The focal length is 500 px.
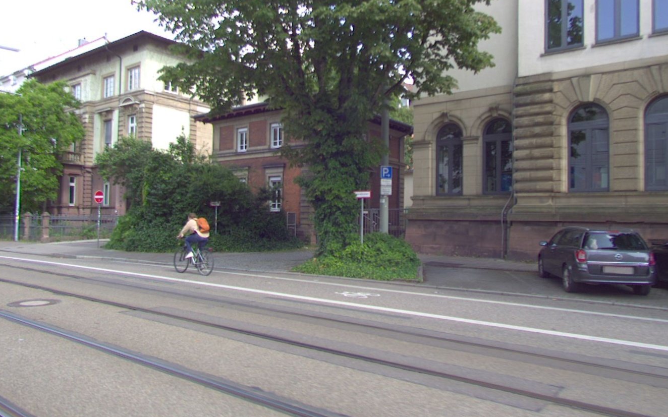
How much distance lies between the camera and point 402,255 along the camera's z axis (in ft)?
49.2

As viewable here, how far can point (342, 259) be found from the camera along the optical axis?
1505cm

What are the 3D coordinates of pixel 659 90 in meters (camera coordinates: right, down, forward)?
(10.03, -3.54, 15.78)

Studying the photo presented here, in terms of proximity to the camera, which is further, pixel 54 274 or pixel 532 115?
pixel 532 115

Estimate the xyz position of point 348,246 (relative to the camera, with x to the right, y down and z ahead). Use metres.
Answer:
(0.45, 1.13, 15.35)

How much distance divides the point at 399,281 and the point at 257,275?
4256 millimetres

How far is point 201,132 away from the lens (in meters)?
36.1

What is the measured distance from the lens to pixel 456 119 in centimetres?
2043

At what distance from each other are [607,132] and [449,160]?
20.8 ft

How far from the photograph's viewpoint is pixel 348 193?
15.2m

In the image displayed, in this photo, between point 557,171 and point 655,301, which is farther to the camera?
point 557,171

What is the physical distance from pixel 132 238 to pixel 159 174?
9.87 ft

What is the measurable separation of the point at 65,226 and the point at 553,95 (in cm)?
2836

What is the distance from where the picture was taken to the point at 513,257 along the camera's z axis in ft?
58.7

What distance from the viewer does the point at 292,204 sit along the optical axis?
25.6 meters

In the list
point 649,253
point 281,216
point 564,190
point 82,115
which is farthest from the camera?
point 82,115

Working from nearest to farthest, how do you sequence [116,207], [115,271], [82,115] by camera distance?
[115,271]
[116,207]
[82,115]

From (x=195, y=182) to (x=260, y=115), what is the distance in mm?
6720

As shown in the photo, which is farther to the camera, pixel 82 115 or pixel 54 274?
pixel 82 115

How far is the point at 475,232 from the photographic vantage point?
1965 cm

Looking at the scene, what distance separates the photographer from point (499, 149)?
80.2 feet

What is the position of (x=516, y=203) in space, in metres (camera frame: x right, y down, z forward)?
(6.73, -0.19, 18.81)

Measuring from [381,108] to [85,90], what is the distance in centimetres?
3016
